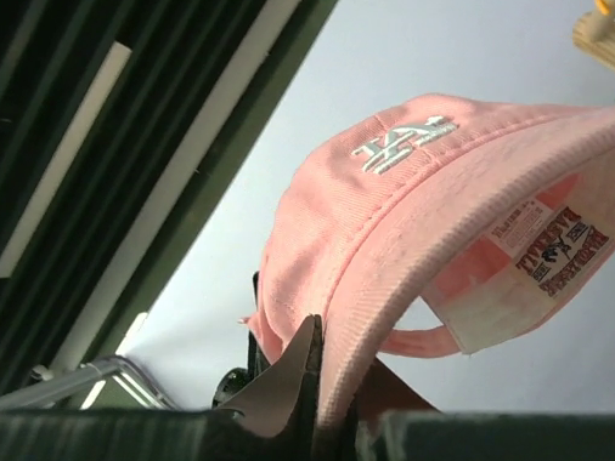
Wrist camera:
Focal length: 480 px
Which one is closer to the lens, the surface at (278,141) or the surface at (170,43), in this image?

surface at (278,141)

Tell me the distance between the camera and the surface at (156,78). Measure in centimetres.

217.5

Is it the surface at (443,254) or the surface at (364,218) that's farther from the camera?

surface at (364,218)

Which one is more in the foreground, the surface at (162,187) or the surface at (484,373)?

surface at (484,373)

